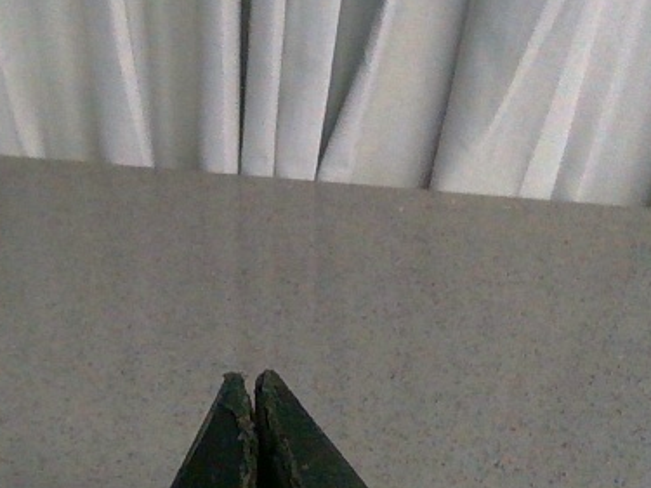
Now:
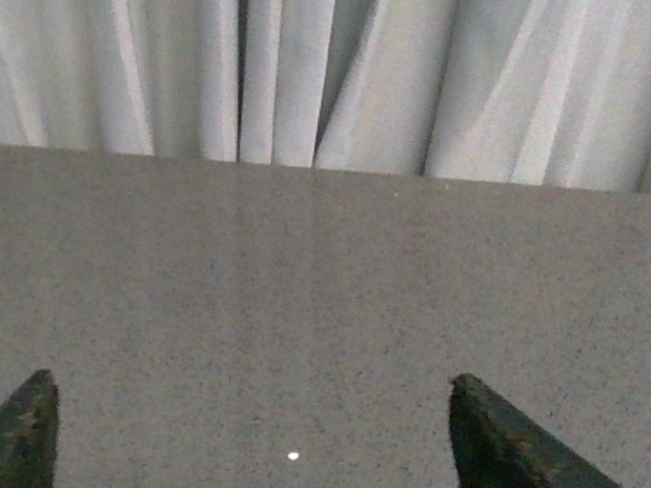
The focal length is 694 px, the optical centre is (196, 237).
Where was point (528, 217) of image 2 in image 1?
[537, 234]
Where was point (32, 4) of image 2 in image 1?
[29, 13]
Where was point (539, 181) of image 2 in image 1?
[548, 195]
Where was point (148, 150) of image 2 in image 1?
[148, 161]
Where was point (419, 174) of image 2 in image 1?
[425, 187]
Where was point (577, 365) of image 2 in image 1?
[590, 392]
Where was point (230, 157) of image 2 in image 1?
[231, 169]
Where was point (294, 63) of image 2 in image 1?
[297, 75]
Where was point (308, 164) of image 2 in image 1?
[311, 176]
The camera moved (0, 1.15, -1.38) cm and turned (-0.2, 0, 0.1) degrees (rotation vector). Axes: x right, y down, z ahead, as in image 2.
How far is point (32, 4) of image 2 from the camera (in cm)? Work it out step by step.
Same point in image 1: (29, 13)
Lens distortion: small
Corrected for the turn = (29, 13) rotated by (0.2, 0, -0.1) degrees = (28, 11)
Shift in y = 11 - 4 = 7 px, too small to triangulate
Depth by eye ~ 67.1 cm
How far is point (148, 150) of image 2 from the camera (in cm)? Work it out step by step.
Same point in image 1: (148, 161)
Lens distortion: small
Corrected for the turn = (148, 161) rotated by (0.2, 0, -0.1) degrees = (148, 159)
Shift in y = 159 - 150 = 9 px, too small to triangulate
Depth by eye ~ 71.1 cm
